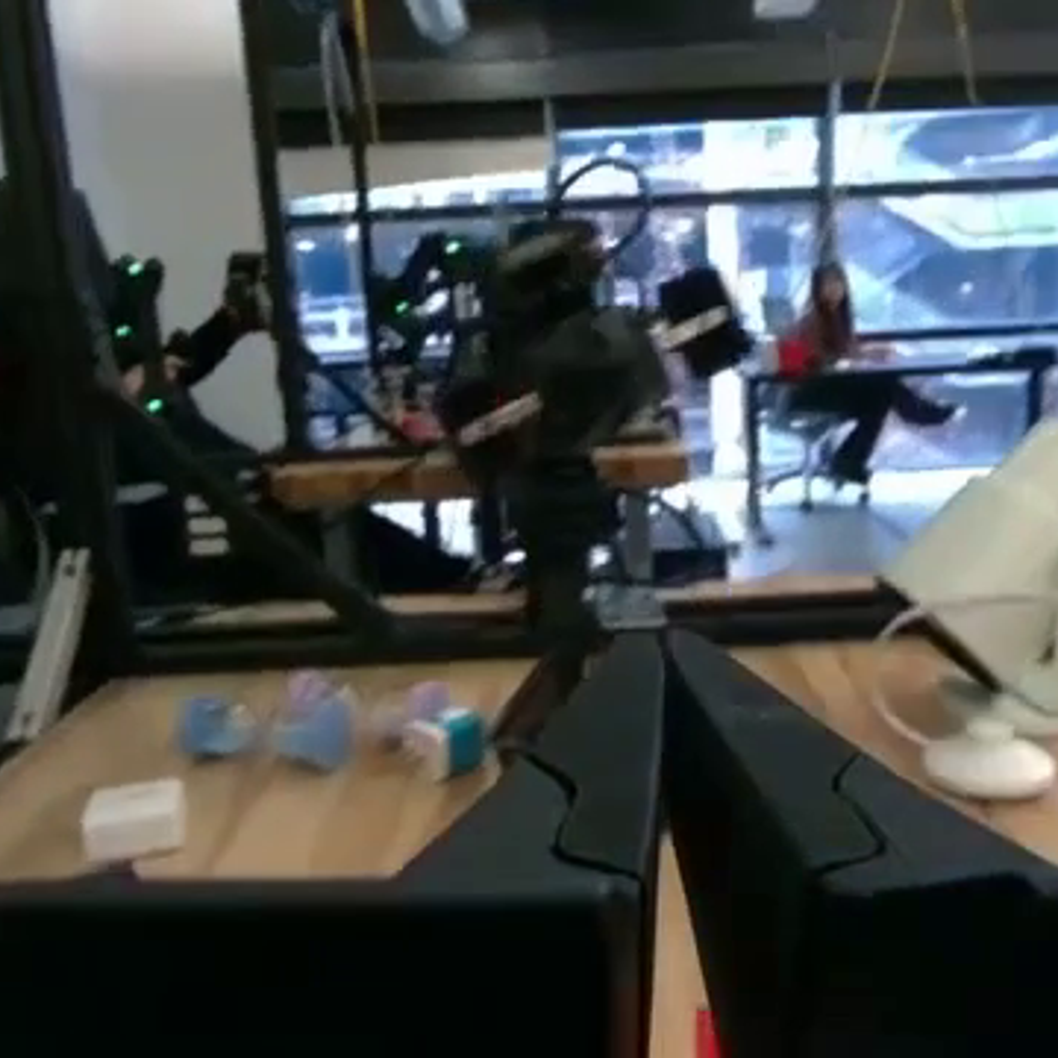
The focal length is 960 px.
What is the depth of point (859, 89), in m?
4.221
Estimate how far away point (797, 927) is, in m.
0.060
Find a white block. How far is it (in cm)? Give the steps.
Location: (130, 818)
Edge pixels: (129, 784), (139, 857)
Apparent span = √((139 − 129)² + (857 − 784)²) = 74 px
True span ≈ 4.0 cm
Depth = focal length × true span / apparent span = 960 × 4.0 / 74 = 51.9 cm
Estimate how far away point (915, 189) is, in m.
4.290
